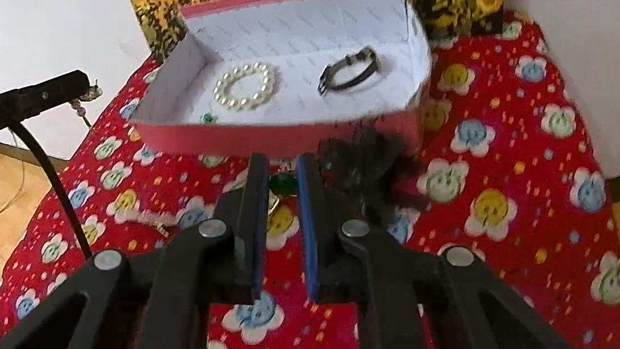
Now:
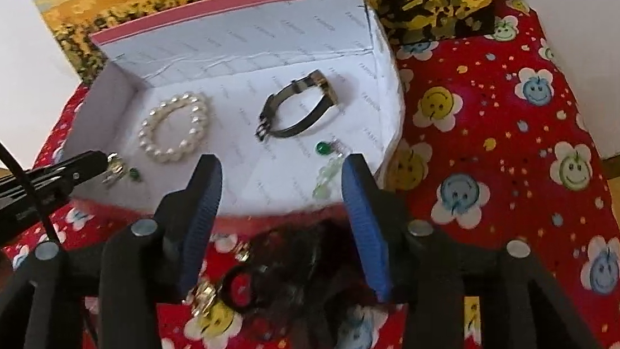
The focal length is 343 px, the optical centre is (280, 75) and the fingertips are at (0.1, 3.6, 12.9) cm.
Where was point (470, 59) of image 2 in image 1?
[482, 48]
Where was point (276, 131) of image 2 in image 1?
[334, 86]
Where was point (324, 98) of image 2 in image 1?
[372, 64]
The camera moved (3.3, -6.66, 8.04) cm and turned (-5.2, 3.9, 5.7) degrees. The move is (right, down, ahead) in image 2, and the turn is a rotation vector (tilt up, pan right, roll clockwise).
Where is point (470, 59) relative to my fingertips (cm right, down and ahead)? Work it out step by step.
Same point in image 1: (482, 48)
Lens distortion: too large to triangulate
Estimated depth ~ 26.2 cm
Right of the camera ~ 16.3 cm
Down from the camera ~ -1.4 cm
Offset = (right, down, depth) - fingertips = (16.3, -1.4, 26.2) - (0.1, 3.6, 12.9) = (16.2, -5.0, 13.3) cm
If I closed now, would that point be between the fingertips? no
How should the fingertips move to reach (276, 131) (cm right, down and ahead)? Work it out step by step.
Same point in image 1: (334, 86)
Lens distortion: small
Without the rotation = (334, 86) rotated by (5.2, -3.9, -5.7) degrees = (310, 51)
Parallax in y = 51 - 131 = -80 px
Pixels from centre = 51 - 75 = -24 px
Depth = (focal length * move down - pixels from centre * move ahead) / parallax = (343 * (-6.66) - (-24) * 8.04) / (-80) = (-2284.38 - (-192.96)) / (-80) = -2091.42 / (-80) = 26.1 cm
Right of the camera = (x - centre x) * depth / focal length = (276 - 280) * 26.1 / 343 = -0.3 cm
Down from the camera = (y - centre y) * depth / focal length = (131 - 75) * 26.1 / 343 = 4.3 cm
Offset = (right, down, depth) - fingertips = (-0.3, 4.3, 26.1) - (0.1, 3.6, 12.9) = (-0.4, 0.7, 13.2) cm
If I closed now, would that point be between the fingertips? no
